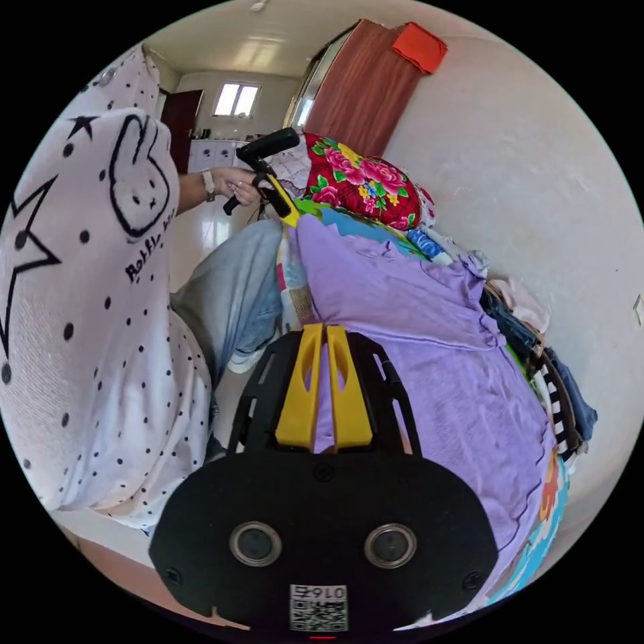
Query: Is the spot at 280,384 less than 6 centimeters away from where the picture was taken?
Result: No
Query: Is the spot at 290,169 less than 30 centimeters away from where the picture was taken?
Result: No
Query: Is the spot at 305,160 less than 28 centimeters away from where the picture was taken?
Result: No
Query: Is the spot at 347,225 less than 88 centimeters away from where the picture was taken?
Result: Yes
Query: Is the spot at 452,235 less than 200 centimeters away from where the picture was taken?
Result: Yes
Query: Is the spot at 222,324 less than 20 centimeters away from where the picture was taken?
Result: No
